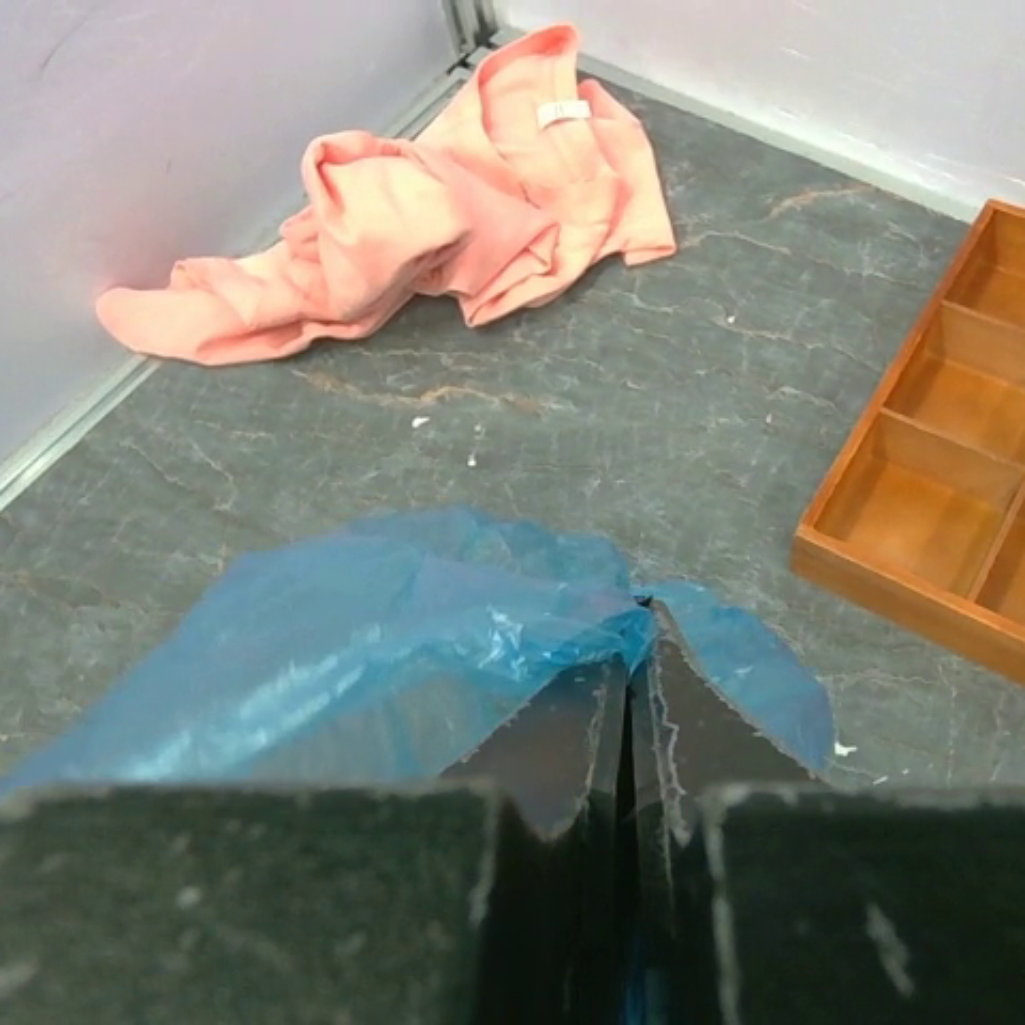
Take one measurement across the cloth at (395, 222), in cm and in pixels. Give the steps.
True size ~ 39.3 cm
Edge pixels: (109, 332), (641, 128)
Apparent size = sqrt((641 - 109)**2 + (332 - 128)**2) = 570 px
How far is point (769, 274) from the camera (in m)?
0.600
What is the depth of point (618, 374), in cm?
57.3
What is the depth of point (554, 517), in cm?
52.8
